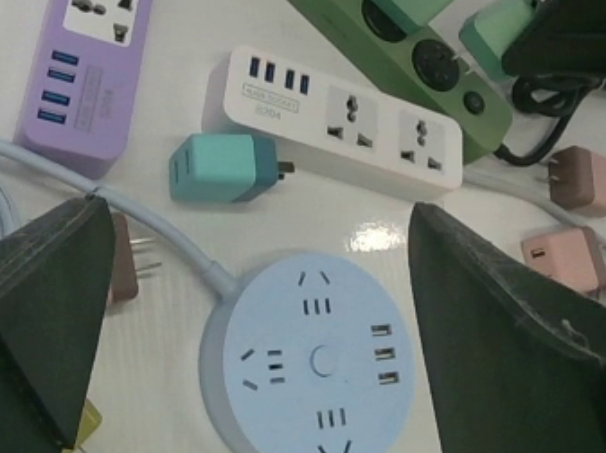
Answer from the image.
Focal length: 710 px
Comparing the round blue socket hub and the plug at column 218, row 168, the physically smaller object is the plug.
The answer for where the plug is vertically in the image relative to the round blue socket hub is up.
